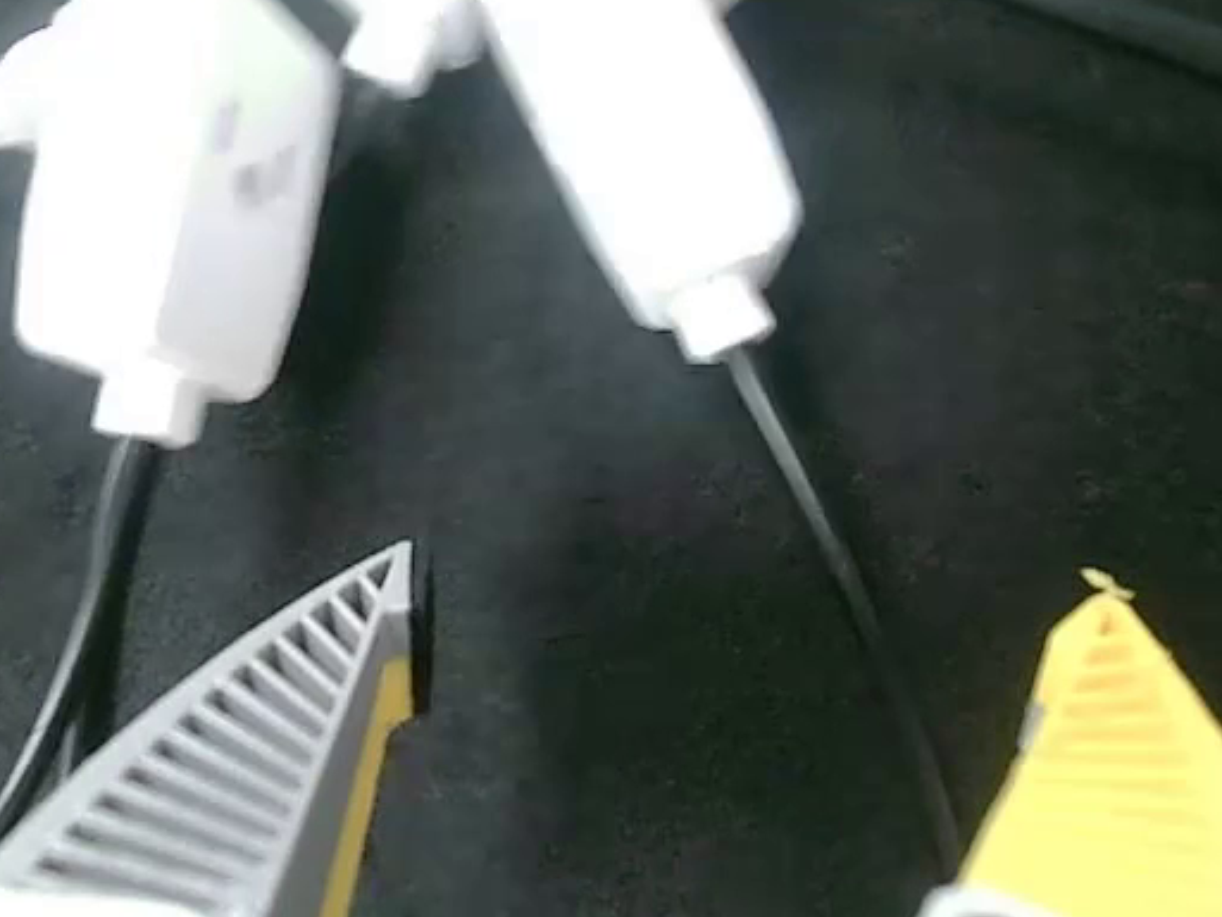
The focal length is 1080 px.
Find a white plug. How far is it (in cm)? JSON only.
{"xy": [175, 98], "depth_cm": 12.3}
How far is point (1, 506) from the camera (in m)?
0.160
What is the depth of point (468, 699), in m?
0.144
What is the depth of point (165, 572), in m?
0.154
